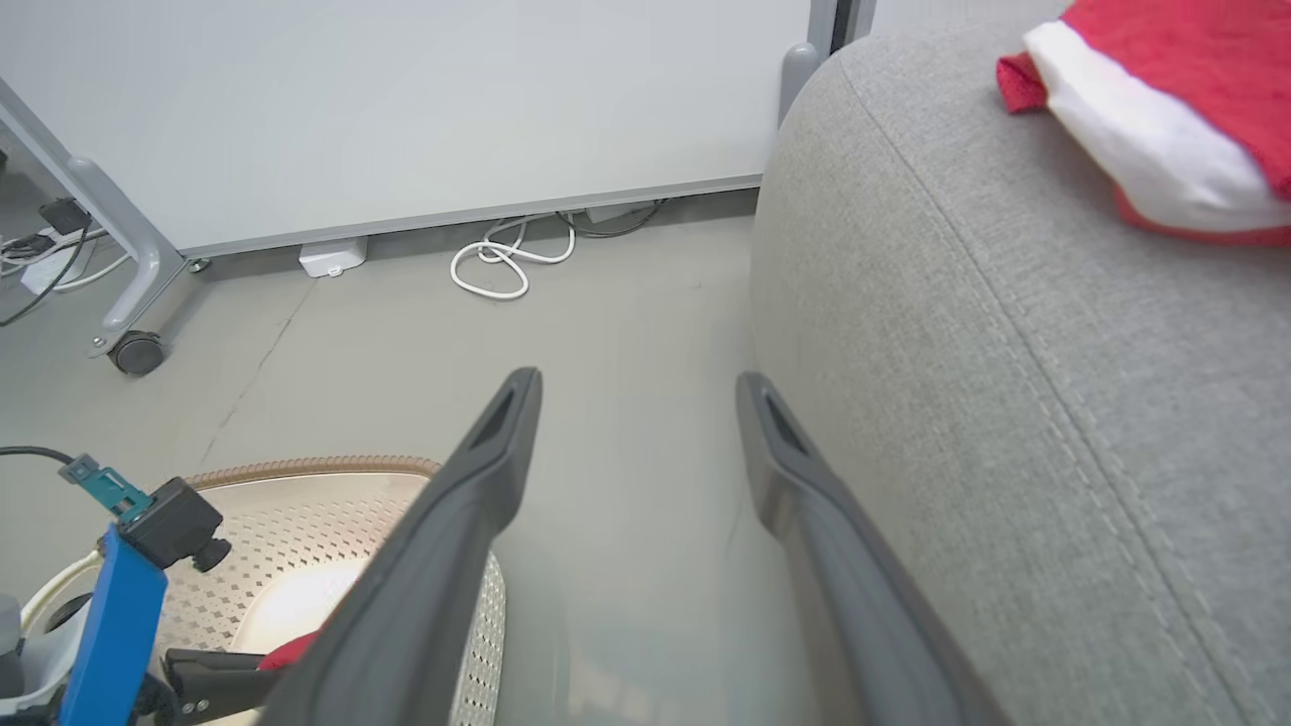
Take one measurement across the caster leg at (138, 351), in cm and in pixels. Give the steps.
True size ≈ 6.6 cm
Opposite edges: (120, 370), (156, 334)
Size in pixels = √((156 - 120)² + (370 - 334)²) = 51 px
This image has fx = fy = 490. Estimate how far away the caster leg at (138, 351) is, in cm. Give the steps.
Distance from the camera = focal length · true size / size in pixels = 490 · 6.6 / 51 = 63.4 cm
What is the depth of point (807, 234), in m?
0.275
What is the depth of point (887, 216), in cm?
21.2
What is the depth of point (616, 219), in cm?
77.4
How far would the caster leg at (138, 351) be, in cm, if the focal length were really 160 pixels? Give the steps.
Distance from the camera = focal length · true size / size in pixels = 160 · 6.6 / 51 = 20.7 cm
